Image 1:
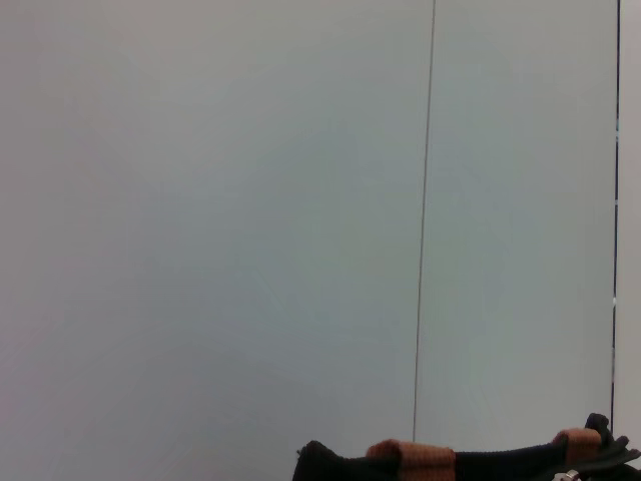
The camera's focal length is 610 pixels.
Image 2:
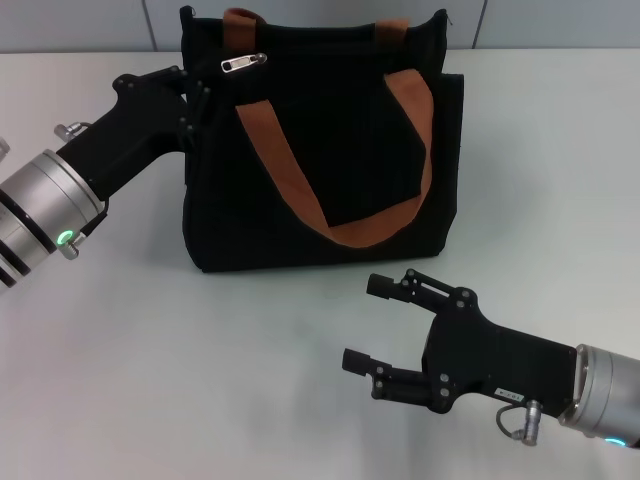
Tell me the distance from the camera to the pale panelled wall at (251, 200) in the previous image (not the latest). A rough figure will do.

approx. 51 cm

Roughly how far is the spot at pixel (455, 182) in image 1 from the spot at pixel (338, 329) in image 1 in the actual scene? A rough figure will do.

approx. 21 cm

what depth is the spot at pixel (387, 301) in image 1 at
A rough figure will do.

approx. 59 cm

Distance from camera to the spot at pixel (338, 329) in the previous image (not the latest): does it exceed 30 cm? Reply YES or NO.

YES

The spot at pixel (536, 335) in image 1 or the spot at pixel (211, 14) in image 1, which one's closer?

the spot at pixel (211, 14) in image 1

